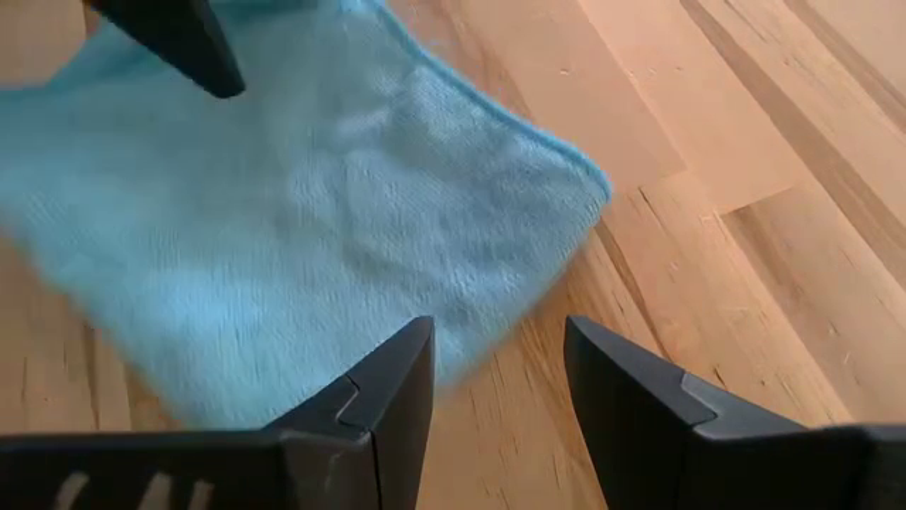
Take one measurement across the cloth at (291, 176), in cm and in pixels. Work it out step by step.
Real size ≈ 16.8 cm
Edges: (116, 344), (423, 52)
Size in the image = √((423 - 116)² + (344 - 52)²) = 424 px
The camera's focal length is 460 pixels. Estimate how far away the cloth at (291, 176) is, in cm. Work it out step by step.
Distance = focal length × real size / size in the image = 460 × 16.8 / 424 = 18.2 cm
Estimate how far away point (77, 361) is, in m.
0.161
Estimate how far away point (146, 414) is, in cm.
15.4
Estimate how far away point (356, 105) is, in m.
0.198
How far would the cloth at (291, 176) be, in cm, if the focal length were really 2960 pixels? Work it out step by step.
Distance = focal length × real size / size in the image = 2960 × 16.8 / 424 = 117.3 cm
